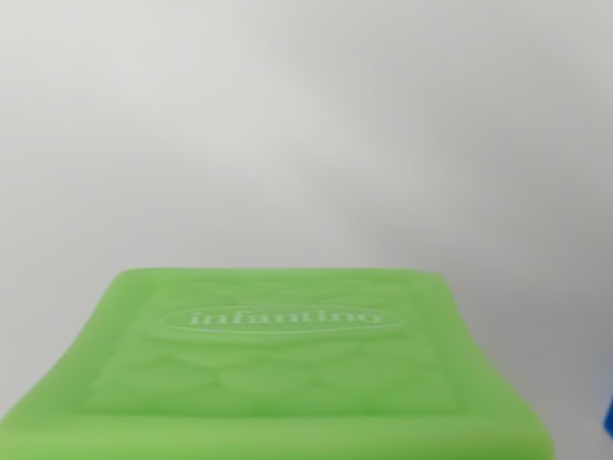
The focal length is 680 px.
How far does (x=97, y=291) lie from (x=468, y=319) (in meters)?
0.15

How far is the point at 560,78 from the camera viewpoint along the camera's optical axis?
0.837ft

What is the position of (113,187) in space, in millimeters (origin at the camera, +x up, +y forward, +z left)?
(16, 258, 73)

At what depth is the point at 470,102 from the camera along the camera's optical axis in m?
0.26

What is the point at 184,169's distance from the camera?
257 mm

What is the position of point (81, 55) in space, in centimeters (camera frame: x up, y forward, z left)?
(6.2, 24.7, 8.1)

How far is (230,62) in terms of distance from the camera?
249 mm

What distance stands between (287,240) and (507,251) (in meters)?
0.09

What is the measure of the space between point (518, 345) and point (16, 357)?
0.20 metres

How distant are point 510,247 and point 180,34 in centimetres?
14.8

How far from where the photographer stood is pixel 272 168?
259 millimetres

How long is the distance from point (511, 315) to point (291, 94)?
0.12 meters

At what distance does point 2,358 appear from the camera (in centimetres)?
27.2

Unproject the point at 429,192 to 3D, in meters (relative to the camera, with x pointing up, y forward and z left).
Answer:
(0.014, 0.263, -0.047)

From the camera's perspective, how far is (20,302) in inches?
10.51

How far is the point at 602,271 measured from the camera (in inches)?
10.72

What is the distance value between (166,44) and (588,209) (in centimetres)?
17.0

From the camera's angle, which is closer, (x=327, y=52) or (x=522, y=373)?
(x=327, y=52)

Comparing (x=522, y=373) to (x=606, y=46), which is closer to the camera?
(x=606, y=46)

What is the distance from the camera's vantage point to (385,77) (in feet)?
0.83
